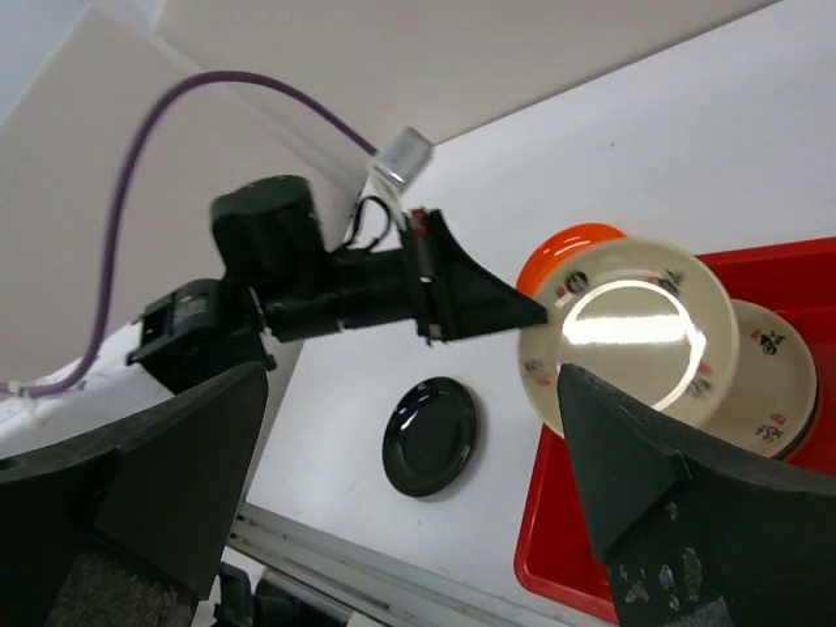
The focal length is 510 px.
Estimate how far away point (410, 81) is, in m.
0.854
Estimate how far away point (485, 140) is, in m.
0.871
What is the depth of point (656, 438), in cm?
8.8
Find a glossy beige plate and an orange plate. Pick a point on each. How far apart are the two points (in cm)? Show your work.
Glossy beige plate: pixel (640, 314), depth: about 35.9 cm
Orange plate: pixel (567, 242), depth: about 62.2 cm
Gap across the image: about 8.7 cm
Depth gap = 62.2 - 35.9 = 26.3 cm
Distance = sqrt(gap across the image^2 + depth gap^2) = sqrt(8.7^2 + 26.3^2) = 27.7 cm
